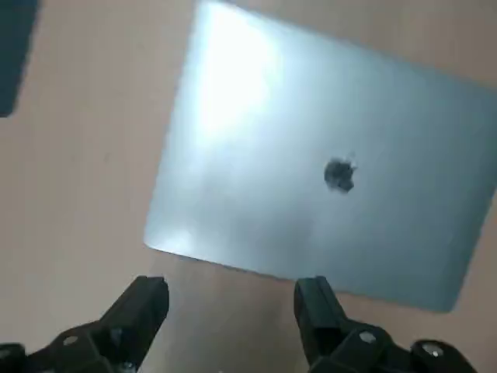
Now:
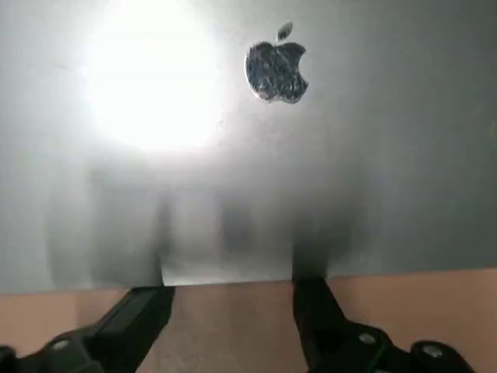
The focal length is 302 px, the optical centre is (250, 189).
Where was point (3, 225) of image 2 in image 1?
out of view
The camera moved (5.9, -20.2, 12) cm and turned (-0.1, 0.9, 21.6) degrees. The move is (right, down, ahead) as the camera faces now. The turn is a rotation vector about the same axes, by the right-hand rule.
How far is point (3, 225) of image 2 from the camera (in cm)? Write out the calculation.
In image 1: out of view, so can't triangulate
Estimated depth ~ 13.6 cm
